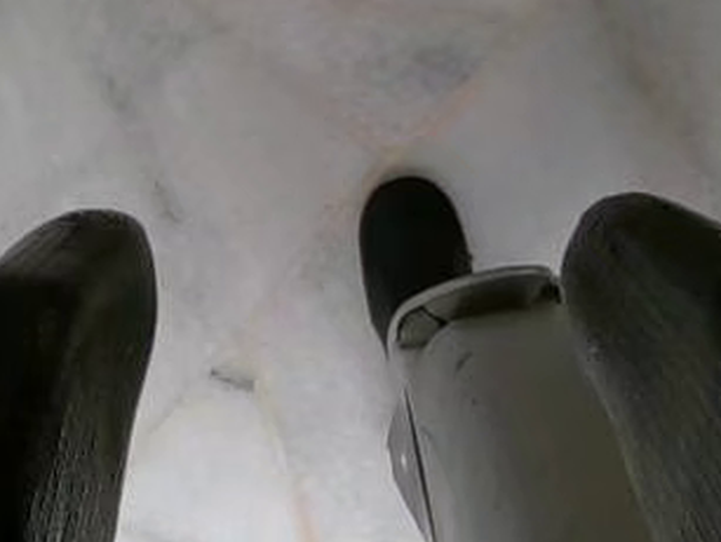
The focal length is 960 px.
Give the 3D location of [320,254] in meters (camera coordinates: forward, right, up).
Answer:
(0.667, -0.028, 0.012)

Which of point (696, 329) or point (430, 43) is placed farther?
point (430, 43)

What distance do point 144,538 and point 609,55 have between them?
46.7 centimetres

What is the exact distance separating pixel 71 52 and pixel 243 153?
14.2 cm

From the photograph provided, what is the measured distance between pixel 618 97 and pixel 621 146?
0.034m

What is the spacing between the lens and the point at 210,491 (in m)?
0.684

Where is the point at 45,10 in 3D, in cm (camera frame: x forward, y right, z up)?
(65.1, -22.3, 18.4)

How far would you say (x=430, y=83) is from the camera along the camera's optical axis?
656 mm

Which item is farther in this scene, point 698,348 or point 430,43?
point 430,43

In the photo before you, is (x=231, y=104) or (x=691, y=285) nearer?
(x=691, y=285)

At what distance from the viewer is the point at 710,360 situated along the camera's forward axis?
0.076 metres

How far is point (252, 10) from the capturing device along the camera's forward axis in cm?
65.1

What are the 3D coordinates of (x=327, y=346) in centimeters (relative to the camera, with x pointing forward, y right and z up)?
(67.3, -2.4, -5.1)

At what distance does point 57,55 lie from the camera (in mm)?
654

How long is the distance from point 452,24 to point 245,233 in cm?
20.4

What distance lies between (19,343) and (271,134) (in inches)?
23.61

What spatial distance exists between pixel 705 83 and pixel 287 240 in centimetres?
30.5

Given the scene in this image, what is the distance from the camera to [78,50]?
654 mm

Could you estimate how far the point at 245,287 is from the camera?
670 millimetres

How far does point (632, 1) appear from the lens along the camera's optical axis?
652 mm

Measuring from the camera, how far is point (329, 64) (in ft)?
2.149
